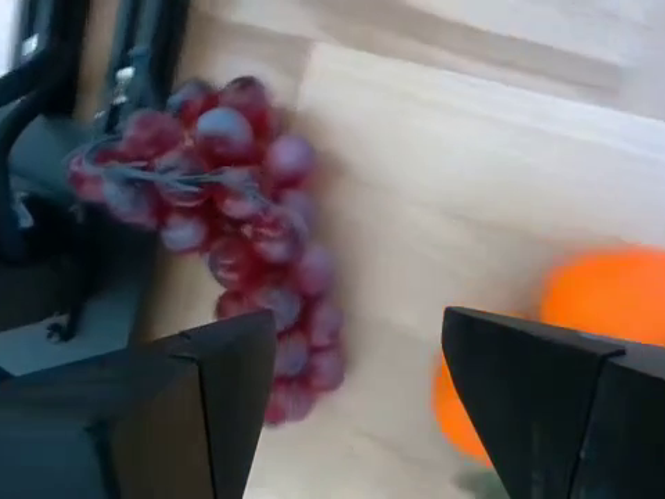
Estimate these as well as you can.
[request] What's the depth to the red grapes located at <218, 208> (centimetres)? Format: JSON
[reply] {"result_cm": 16.1}
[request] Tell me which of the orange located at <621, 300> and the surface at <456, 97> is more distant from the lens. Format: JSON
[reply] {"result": "surface at <456, 97>"}
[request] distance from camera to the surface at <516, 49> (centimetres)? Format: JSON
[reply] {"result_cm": 15.4}
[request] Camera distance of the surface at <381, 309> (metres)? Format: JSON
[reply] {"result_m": 0.181}
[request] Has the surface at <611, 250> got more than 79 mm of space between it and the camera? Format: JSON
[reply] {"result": true}
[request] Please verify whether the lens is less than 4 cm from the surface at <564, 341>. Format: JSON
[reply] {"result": false}
